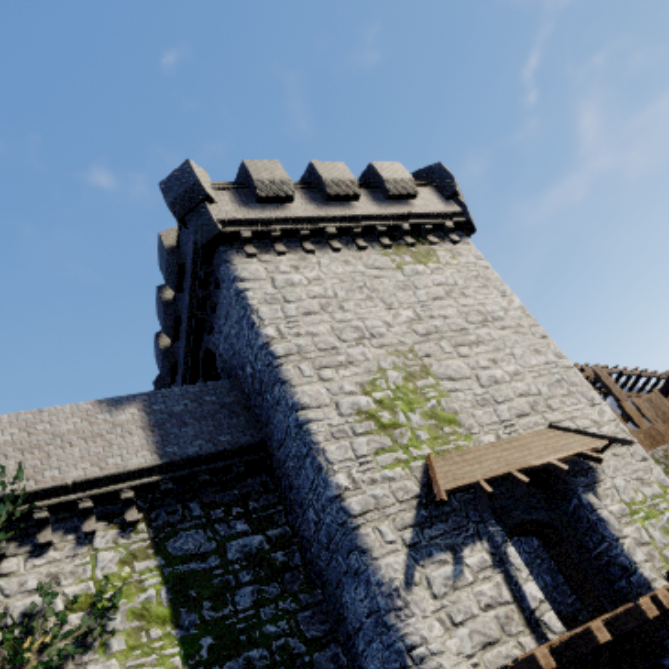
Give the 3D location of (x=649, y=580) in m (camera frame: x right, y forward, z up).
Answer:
(7.46, 13.37, -5.82)

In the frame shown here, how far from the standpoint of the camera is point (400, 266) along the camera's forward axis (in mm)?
20281

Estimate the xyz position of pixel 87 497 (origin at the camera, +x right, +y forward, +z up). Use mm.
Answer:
(-6204, 14372, -4106)

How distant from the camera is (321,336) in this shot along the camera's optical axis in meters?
16.8

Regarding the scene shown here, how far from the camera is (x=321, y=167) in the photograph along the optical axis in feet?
70.9

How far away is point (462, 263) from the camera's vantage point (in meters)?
21.4

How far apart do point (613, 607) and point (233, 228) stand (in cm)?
1490

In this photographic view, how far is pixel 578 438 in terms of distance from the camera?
15.7m

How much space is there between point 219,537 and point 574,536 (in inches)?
367

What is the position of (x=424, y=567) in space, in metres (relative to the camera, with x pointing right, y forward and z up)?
(1.96, 12.41, -5.11)

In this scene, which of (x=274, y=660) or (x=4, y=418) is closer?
(x=274, y=660)

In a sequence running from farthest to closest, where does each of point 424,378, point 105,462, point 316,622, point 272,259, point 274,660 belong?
point 272,259 > point 424,378 > point 105,462 > point 316,622 > point 274,660

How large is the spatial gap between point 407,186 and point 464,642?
53.1 feet

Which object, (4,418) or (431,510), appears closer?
(431,510)

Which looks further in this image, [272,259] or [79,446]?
[272,259]

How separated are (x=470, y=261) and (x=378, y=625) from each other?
545 inches

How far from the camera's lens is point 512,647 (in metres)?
11.6

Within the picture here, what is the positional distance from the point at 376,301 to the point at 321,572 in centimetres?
840

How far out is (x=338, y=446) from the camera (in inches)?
559

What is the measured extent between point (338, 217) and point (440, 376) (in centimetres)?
700

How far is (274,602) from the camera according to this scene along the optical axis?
14.0m

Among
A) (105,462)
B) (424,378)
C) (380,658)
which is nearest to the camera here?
(380,658)

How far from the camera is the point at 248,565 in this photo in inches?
571
